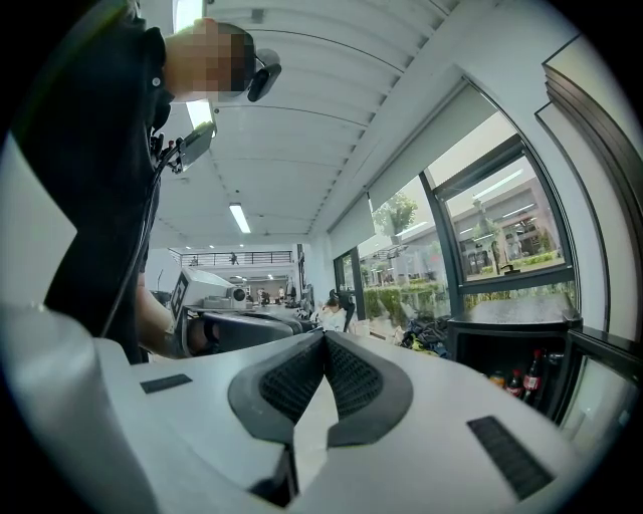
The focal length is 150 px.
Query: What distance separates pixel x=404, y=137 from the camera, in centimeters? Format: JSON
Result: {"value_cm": 125.0}
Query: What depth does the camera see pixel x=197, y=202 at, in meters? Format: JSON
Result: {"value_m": 2.310}
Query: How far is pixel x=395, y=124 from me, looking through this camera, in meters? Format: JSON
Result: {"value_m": 1.160}
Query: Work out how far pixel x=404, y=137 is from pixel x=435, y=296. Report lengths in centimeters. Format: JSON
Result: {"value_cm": 168.4}
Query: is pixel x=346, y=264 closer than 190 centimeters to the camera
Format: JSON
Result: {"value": false}
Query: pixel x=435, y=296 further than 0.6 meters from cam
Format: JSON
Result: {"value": true}
